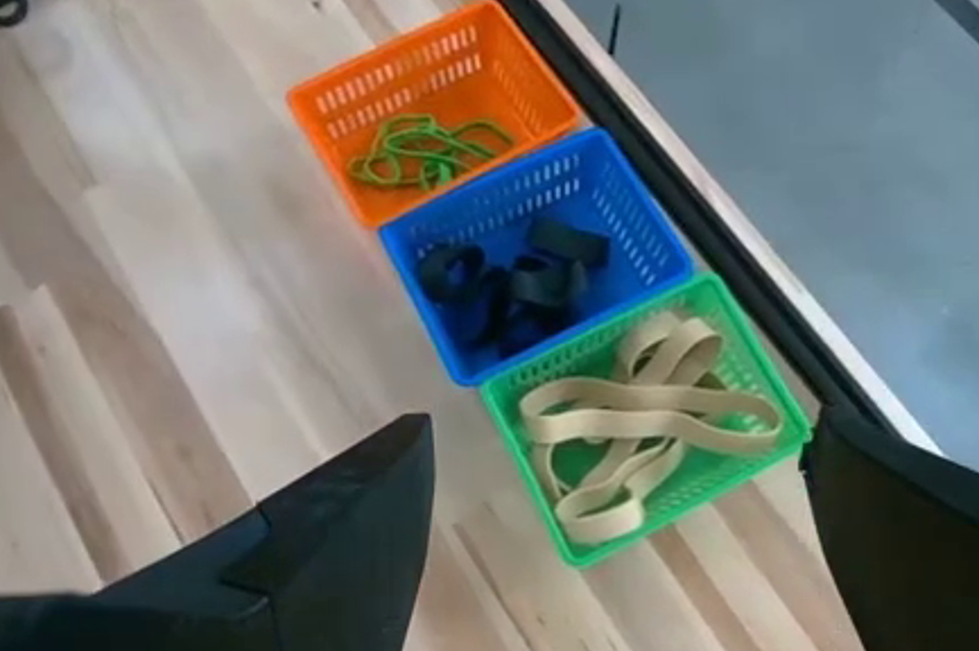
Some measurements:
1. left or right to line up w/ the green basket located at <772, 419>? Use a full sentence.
To bring the tool in line with the green basket located at <772, 419>, nudge it right.
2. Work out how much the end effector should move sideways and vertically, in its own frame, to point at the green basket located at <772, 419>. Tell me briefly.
It's 11.1cm right and 14.6cm down.
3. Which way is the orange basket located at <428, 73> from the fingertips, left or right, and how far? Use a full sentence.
The lateral shift required before the jaws line up with the orange basket located at <428, 73> is 10.0cm left.
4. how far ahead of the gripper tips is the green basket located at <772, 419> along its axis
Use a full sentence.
Along the gripper's pointing direction, the green basket located at <772, 419> lies ahead of the fingertips by 28.0cm.
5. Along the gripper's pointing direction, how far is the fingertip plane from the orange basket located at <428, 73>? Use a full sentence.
Counting only the direction the gripper points, the orange basket located at <428, 73> is ahead of the jaw tips by 43.4cm.
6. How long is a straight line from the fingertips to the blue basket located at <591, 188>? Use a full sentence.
The blue basket located at <591, 188> sits 39.7cm from the gripper's fingertips.
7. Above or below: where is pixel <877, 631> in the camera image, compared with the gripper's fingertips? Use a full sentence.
In the camera image, pixel <877, 631> is below the gripper's fingertips.
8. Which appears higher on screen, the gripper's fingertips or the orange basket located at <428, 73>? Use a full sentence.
In the frame, the orange basket located at <428, 73> appears higher than the gripper's fingertips.
